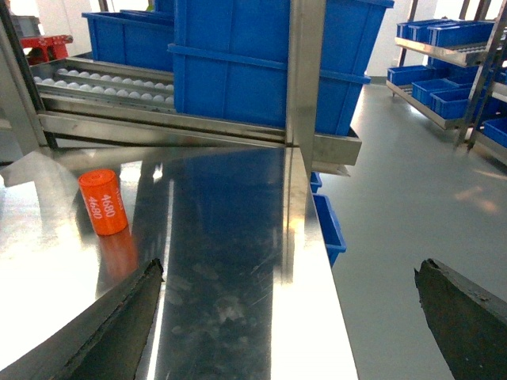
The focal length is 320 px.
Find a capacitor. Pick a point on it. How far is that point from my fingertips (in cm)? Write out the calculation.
Where the fingertips would meet: pixel (287, 268), depth ≈ 10.1 cm
Capacitor: pixel (102, 202), depth ≈ 42.0 cm
Forward = object depth - fingertip depth = 42.0 - 10.1 = 31.9 cm
Right of the fingertips ≈ -21.7 cm
Down from the fingertips ≈ -1.5 cm
Total distance = sqrt(forward^2 + right^2 + down^2) = sqrt(31.9^2 + (-21.7)^2 + (-1.5)^2) = 38.6 cm
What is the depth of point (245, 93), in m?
0.775
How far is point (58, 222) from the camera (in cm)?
48.2
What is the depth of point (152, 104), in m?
0.914
